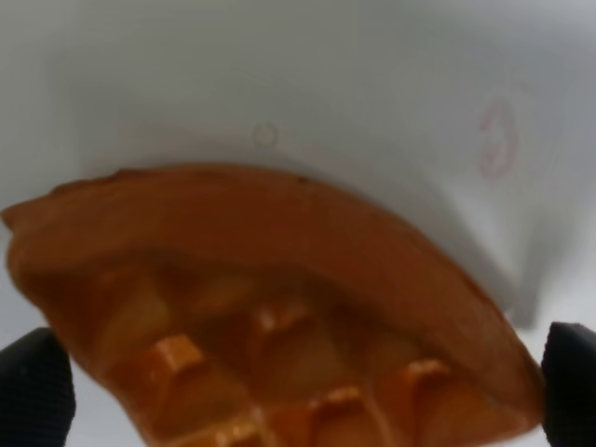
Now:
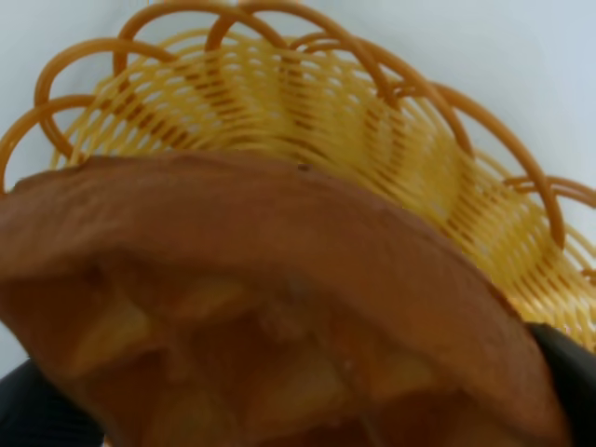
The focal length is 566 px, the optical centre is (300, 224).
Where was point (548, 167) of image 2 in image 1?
out of view
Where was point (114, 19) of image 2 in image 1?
out of view
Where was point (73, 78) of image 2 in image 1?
out of view
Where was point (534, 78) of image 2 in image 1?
out of view
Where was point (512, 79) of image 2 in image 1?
out of view
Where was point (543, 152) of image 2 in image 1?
out of view
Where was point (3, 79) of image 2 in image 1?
out of view
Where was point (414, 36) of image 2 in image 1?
out of view
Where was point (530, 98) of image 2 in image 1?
out of view
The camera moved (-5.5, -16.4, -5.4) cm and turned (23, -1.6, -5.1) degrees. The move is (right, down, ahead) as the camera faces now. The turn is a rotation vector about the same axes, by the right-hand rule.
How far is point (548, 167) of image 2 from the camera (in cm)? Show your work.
Same point in image 1: out of view, so can't triangulate
Estimated depth ≈ 15.7 cm
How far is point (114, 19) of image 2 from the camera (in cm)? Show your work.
Same point in image 1: out of view, so can't triangulate
Estimated depth ≈ 17.4 cm
